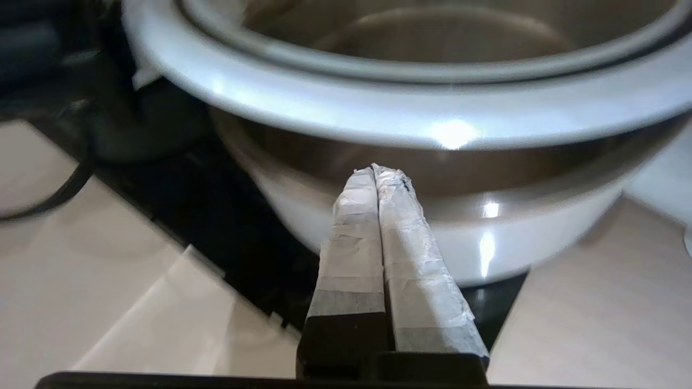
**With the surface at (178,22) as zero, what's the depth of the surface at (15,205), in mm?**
approx. 214 mm

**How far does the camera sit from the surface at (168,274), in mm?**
approx. 293 mm

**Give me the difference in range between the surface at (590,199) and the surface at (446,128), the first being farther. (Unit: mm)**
approx. 49 mm

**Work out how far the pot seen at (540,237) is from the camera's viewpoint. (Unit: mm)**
approx. 197 mm

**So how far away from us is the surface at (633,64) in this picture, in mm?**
approx. 126 mm

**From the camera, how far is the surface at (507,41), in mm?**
approx. 338 mm

